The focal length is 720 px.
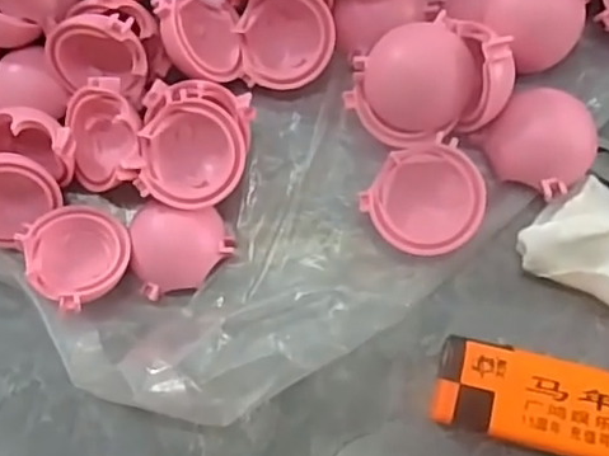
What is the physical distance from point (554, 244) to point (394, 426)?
0.065m

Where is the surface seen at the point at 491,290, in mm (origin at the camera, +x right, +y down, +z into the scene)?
(51, 17, 209)

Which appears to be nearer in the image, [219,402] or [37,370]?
[219,402]

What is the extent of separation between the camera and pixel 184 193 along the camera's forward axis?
0.199 m

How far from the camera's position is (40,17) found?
20.5 cm

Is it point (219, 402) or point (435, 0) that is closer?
point (219, 402)

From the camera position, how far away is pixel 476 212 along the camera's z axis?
19.8 centimetres

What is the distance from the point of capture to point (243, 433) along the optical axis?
20.1cm

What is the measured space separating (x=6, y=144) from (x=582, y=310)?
0.168m

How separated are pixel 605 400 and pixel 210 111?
12.5cm

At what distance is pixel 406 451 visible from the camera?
0.201 metres

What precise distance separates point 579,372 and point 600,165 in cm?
5.8

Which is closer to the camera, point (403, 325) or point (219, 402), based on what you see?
point (219, 402)

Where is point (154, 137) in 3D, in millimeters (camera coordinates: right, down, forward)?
(-42, -25, 198)

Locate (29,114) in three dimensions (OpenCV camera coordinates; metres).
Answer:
(-0.076, -0.031, 0.194)

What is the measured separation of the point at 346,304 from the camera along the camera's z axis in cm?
20.3

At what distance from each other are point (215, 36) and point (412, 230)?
0.083 metres

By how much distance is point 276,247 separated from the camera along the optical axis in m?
0.205

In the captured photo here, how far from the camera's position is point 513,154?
7.99 inches

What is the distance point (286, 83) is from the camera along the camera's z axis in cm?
21.3
